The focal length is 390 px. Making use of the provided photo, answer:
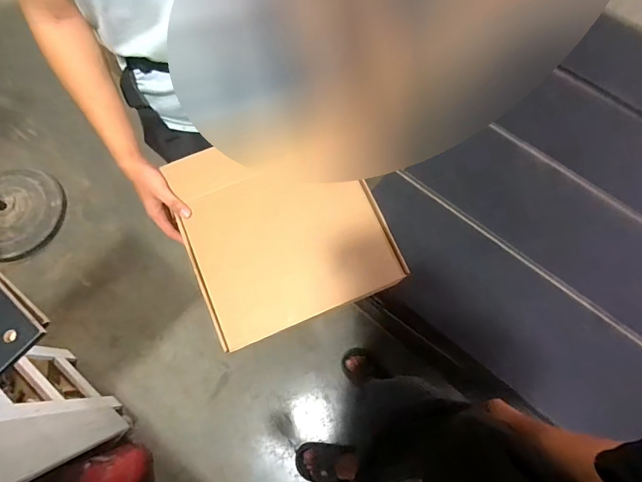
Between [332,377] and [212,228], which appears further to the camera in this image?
[332,377]

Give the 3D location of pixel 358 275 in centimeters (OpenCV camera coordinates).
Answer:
(6.5, 6.0, 67.9)

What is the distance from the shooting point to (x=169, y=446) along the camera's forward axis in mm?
1417

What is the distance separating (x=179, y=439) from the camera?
1.425m

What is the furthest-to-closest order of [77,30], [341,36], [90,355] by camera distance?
[90,355], [341,36], [77,30]

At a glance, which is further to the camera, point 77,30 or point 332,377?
point 332,377

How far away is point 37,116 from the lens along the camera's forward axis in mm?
1937

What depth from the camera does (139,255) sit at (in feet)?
5.627

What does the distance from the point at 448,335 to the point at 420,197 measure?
1.172ft

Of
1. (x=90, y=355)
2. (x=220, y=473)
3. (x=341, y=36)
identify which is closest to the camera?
(x=341, y=36)

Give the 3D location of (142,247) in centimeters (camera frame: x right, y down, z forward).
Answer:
(-78.3, 2.8, 173.4)

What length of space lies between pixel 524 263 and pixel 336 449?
81.8cm

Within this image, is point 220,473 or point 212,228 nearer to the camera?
point 212,228

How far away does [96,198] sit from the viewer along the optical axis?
173.8 cm

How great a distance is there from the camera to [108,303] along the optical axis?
1.583 m

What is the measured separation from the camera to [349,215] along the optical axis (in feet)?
2.324

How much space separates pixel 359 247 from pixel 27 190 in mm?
1656

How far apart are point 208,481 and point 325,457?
17.32 inches

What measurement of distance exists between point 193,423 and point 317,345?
528mm

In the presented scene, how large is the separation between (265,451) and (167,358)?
19.85 inches

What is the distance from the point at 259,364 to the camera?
1.461m

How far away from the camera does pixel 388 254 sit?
2.216 ft

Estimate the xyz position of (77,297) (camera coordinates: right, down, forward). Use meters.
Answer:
(-0.945, 0.219, 1.529)
